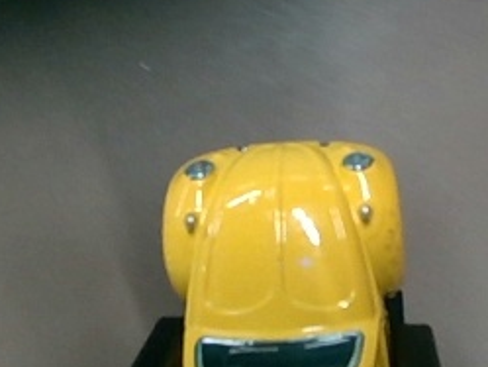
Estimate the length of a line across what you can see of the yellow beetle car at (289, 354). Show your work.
Physical size ≈ 3.5 cm
Edges: (185, 354), (387, 354)
Size in pixels = 387 - 185 = 202 px
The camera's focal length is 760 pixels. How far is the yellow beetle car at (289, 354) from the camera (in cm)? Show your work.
Distance = focal length * physical size / size in pixels = 760 * 3.5 / 202 = 13.2 cm
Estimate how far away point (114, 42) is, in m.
0.221
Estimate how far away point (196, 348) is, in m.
0.132
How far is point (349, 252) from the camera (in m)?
0.136
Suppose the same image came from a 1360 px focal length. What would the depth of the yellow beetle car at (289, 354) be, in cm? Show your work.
Distance = focal length * physical size / size in pixels = 1360 * 3.5 / 202 = 23.6 cm
